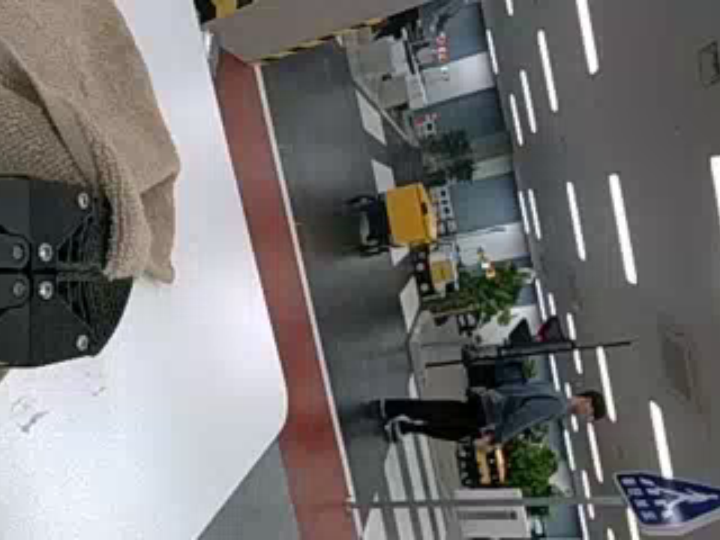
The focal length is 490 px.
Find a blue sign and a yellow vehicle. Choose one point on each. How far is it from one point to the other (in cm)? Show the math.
Blue sign: at (676, 505), depth ≈ 239.1 cm
Yellow vehicle: at (399, 219), depth ≈ 468.6 cm
Offset across the image ≈ 186.1 cm
Depth offset = 468.6 − 239.1 = 229.5 cm
Distance = √(offset across the image² + depth offset²) = √(186.1² + 229.5²) = 295.5 cm
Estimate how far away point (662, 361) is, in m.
5.160
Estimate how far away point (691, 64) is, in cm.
341.7
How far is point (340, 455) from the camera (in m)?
3.202
